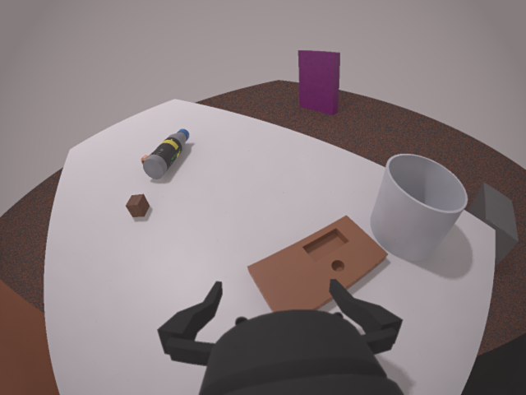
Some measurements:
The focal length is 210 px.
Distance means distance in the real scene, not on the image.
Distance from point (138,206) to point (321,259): 0.249 meters
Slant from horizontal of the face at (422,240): 89°
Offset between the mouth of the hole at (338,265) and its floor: 0.009 meters
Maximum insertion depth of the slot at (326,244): 0.009 meters
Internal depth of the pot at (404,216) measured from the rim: 0.075 meters
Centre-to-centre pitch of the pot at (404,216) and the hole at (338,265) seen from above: 0.115 meters
